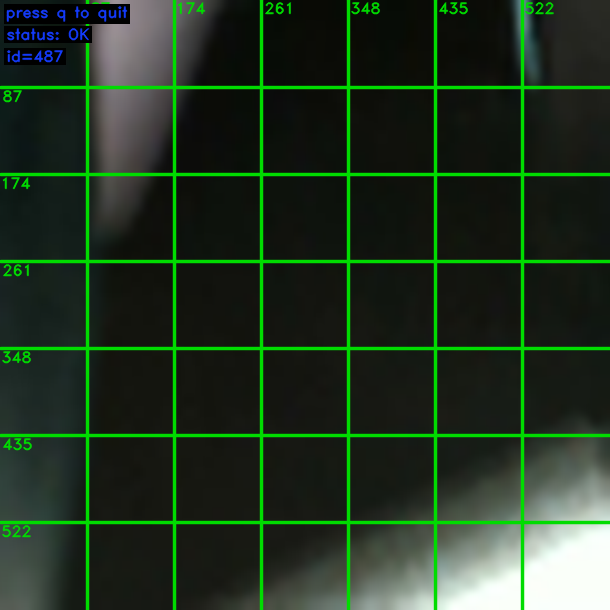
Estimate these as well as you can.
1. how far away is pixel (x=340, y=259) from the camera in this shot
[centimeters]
47.9 cm.
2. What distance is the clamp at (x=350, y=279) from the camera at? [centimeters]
47.4 cm.
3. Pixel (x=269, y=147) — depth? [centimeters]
50.6 cm.
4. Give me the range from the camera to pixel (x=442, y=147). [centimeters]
49.5 cm.
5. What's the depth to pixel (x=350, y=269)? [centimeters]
47.6 cm.
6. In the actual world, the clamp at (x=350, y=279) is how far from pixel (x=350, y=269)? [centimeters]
0.3 cm.
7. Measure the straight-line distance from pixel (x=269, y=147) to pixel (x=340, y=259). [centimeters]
5.2 cm.
